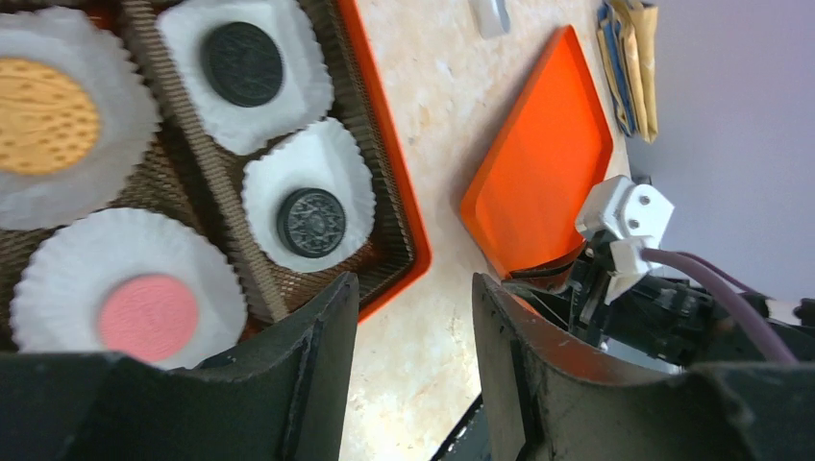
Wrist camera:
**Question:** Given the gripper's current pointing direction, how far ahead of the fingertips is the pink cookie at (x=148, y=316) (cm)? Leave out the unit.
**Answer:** 2.1

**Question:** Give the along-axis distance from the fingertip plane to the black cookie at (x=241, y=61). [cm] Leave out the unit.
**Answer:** 14.3

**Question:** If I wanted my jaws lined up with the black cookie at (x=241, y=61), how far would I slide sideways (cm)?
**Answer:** left 9.8

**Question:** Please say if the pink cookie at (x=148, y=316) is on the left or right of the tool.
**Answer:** left

